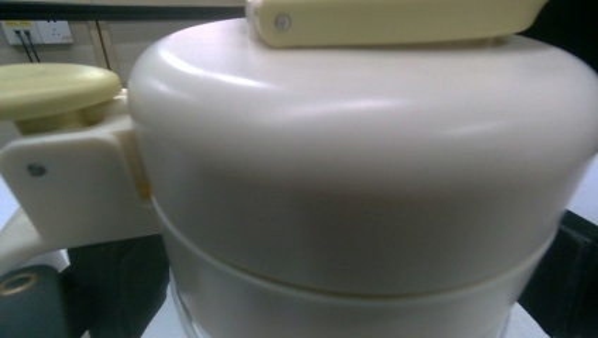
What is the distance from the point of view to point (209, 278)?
2.43 inches

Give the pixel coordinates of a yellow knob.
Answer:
(54, 88)

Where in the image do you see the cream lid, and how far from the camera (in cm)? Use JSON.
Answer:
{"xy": [353, 162], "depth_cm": 4.3}

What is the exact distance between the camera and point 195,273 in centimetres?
6.4

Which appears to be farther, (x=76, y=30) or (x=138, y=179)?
(x=76, y=30)

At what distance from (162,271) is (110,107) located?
40 millimetres

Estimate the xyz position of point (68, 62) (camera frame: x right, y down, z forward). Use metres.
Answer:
(-0.822, -0.380, 1.081)

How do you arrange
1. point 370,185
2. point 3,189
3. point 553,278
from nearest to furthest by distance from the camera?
point 370,185
point 553,278
point 3,189

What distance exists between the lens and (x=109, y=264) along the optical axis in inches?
2.40

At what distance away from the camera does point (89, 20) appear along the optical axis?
1.047 meters

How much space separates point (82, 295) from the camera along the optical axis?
6.3 cm

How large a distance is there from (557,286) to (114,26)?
1424mm

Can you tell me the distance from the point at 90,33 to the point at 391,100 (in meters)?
1.383

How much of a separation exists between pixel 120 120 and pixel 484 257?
0.234ft

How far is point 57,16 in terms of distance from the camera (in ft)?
3.173

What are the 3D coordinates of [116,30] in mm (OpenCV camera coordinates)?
(-692, -527, 1149)

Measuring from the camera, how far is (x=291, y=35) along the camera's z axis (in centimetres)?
5.8

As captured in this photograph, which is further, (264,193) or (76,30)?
(76,30)

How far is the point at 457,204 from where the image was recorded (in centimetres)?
4.6
